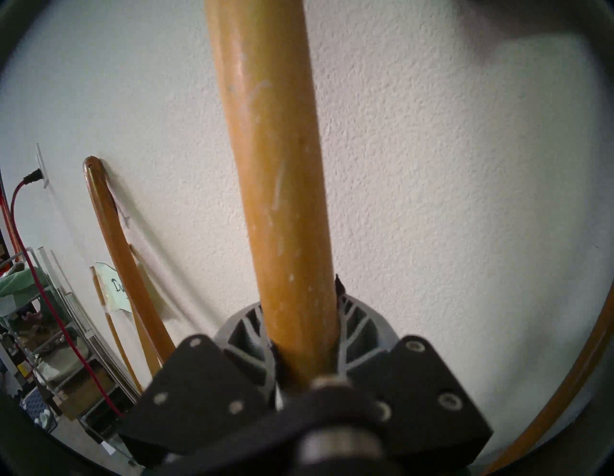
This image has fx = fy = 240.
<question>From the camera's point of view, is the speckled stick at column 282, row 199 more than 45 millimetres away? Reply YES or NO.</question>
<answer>YES.</answer>
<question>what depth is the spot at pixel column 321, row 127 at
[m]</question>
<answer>0.214 metres.</answer>
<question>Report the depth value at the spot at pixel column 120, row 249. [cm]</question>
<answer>33.1 centimetres.</answer>
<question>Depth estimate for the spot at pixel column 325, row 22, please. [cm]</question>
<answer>17.5 centimetres.</answer>
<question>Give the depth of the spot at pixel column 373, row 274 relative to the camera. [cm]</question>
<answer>25.7 centimetres.</answer>
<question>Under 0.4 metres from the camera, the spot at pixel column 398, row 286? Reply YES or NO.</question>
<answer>YES.</answer>
